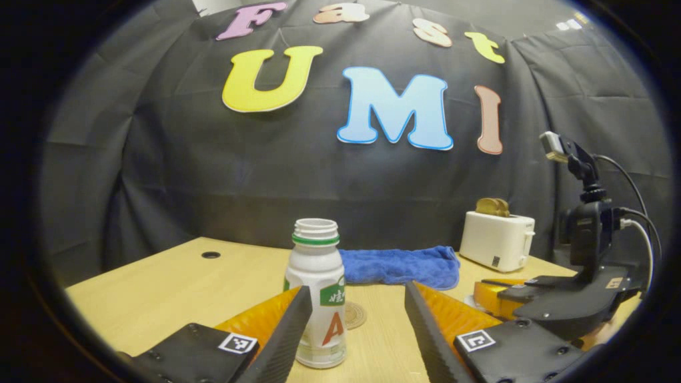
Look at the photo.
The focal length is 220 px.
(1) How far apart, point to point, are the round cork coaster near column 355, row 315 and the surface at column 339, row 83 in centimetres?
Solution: Straight line: 66.4 centimeters.
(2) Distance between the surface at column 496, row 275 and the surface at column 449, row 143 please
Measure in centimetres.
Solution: 46.5 centimeters
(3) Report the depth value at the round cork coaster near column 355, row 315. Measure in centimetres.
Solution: About 29.2 centimeters.
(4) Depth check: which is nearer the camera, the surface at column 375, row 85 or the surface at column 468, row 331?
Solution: The surface at column 468, row 331 is closer to the camera.
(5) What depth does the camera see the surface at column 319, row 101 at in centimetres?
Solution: I'd estimate 56.7 centimeters.
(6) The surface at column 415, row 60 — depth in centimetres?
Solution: 55.5 centimeters from the camera.
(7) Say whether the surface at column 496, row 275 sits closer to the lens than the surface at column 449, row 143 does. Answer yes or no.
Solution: yes
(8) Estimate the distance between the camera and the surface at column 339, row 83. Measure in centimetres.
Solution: About 56.2 centimeters.
